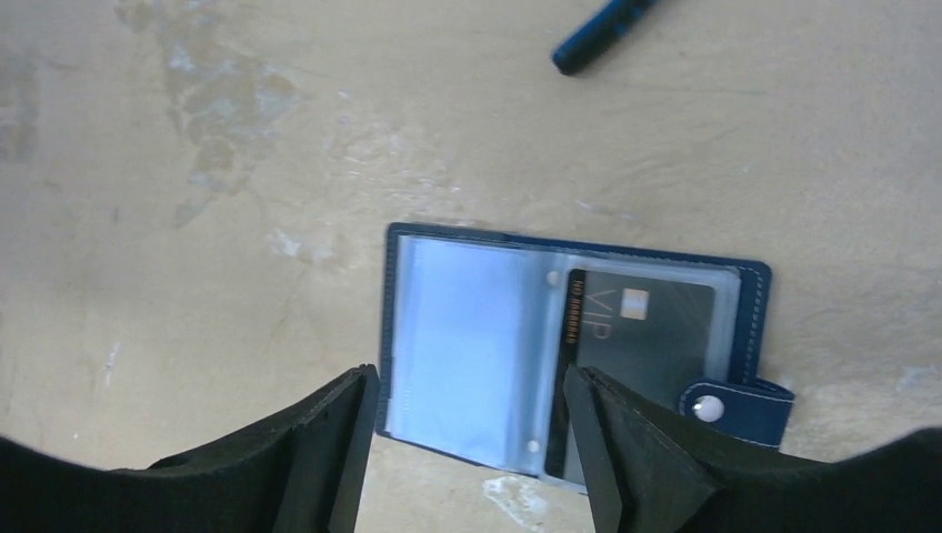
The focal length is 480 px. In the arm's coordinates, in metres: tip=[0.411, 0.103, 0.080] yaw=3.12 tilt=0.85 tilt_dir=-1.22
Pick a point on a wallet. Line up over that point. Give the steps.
Wallet: at (511, 305)
Where the gripper would land: (524, 332)
Offset right in the image ≈ -0.006 m
Offset up in the image ≈ 0.011 m
Image right, in the arm's axes = (cos(yaw), sin(yaw)) = (cos(3.12), sin(3.12)) = (-1.000, 0.022)
Image up, in the arm's axes = (-sin(yaw), cos(yaw)) = (-0.022, -1.000)
Move = offset right × image right + offset up × image up = -0.006 × (-1.000, 0.022) + 0.011 × (-0.022, -1.000) = (0.006, -0.011) m
Goal = tip + move = (0.411, 0.103) + (0.006, -0.011) = (0.417, 0.092) m
Distance to move = √(0.006² + (-0.011)²) = 0.013 m
Already lined up (within 0.02 m)? 0.013 < 0.02, so yes
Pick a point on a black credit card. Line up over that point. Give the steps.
Black credit card: at (635, 319)
Where the gripper would land: (524, 332)
Offset right in the image ≈ 0.043 m
Offset up in the image ≈ 0.007 m
Image right, in the arm's axes = (cos(yaw), sin(yaw)) = (cos(3.12), sin(3.12)) = (-1.000, 0.022)
Image up, in the arm's axes = (-sin(yaw), cos(yaw)) = (-0.022, -1.000)
Move = offset right × image right + offset up × image up = 0.043 × (-1.000, 0.022) + 0.007 × (-0.022, -1.000) = (-0.043, -0.006) m
Goal = tip + move = (0.411, 0.103) + (-0.043, -0.006) = (0.368, 0.097) m
Distance to move = √((-0.043)² + (-0.006)²) = 0.043 m
Already lined up (within 0.02 m)? 0.043 ≥ 0.02, so no
